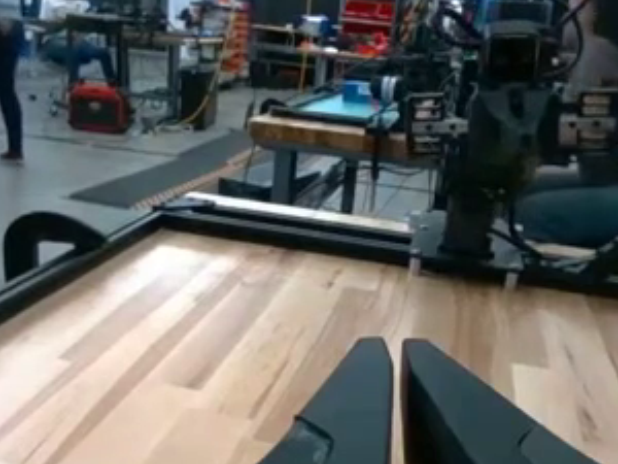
Q1. Find out if pixel [289, 126] is farther than 2.4 meters from the camera
Reply YES or NO.
A1. NO

Q2. Identify the one closer to the camera: pixel [163, 184] or pixel [198, 69].
A2. pixel [163, 184]

Q3. Estimate how far from the lens pixel [110, 89] is. Give it in meters. A rough figure will do.
A3. approx. 5.3 meters

Q4. Can you tell how far pixel [404, 234] is from the camera, in meters? A rough figure will do.
A4. approx. 0.8 meters

Q5. Estimate how far from the lens pixel [439, 314] is. Give it in meters. A rough figure will do.
A5. approx. 0.6 meters

Q6. If you stretched a string from pixel [163, 184] straight to pixel [110, 89], how long would it be, in meters? A rough figure will do.
A6. approx. 1.6 meters

Q7. Any idea how far pixel [404, 234] is from pixel [439, 314], in meters? A rough figure will do.
A7. approx. 0.2 meters

Q8. If you measured straight from pixel [198, 69] to pixel [289, 126] with a ruler, what would you get, in meters? A rough figure will do.
A8. approx. 4.0 meters

